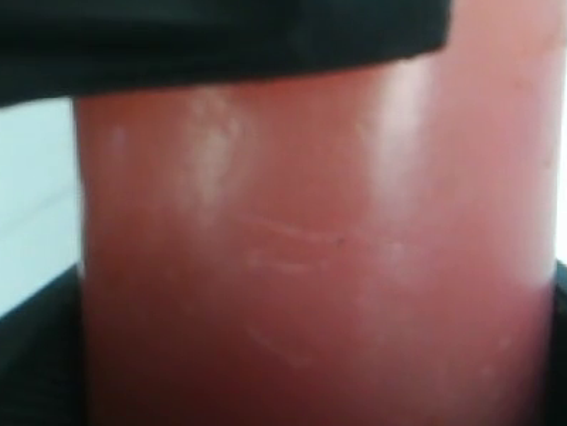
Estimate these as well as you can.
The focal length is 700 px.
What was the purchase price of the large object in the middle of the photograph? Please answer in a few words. Cannot be determined from the photo.
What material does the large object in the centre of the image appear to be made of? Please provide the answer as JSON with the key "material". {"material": "plastic"}
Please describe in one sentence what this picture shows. The picture shows a blurry close-up of a smooth, shiny red object with light scratches on its surface, with a dark shape across the top left and pale areas visible on either side.
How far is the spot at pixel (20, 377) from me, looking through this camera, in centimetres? 8.2cm
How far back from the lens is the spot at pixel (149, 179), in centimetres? 7.7cm
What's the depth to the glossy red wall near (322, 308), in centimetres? 7.6cm
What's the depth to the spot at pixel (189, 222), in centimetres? 7.6cm
